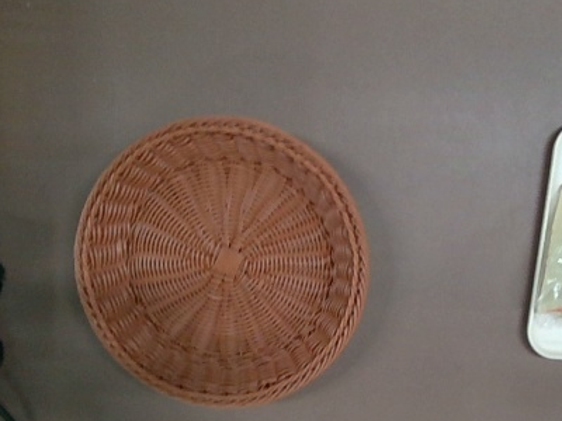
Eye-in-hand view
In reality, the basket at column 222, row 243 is 29 cm wide.
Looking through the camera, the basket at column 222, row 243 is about 58 cm away.
